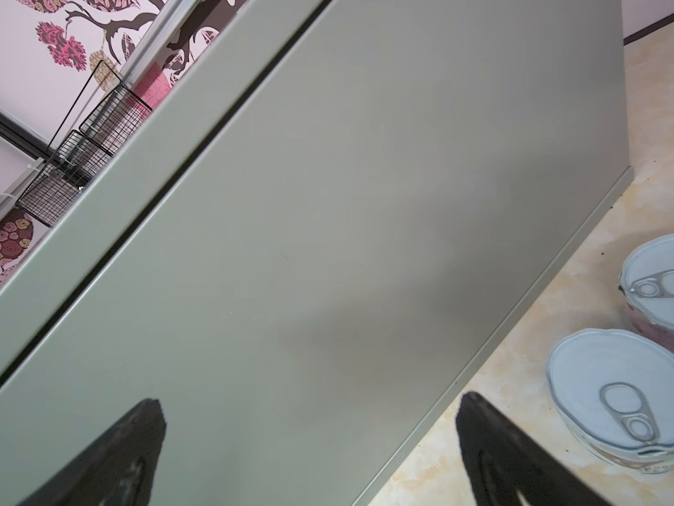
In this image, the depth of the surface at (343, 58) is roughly 14.3 centimeters.
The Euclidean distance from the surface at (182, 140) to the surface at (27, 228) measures 84.7 centimeters.
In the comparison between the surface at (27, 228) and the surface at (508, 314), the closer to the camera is the surface at (508, 314).
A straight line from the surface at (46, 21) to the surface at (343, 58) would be 70.6 centimeters long.
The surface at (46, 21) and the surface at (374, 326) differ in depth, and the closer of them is the surface at (374, 326).
